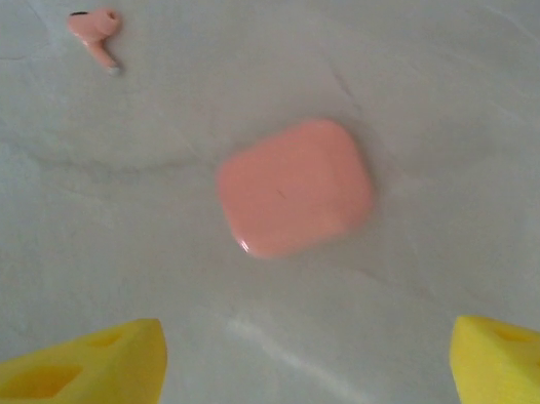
Which way should the wrist camera pan, right or left, to bring the pink earbud at pixel x=93, y=27 to the middle of the image?
Left
Was the camera aimed too far left to have the pink earbud at pixel x=93, y=27 centred?
No
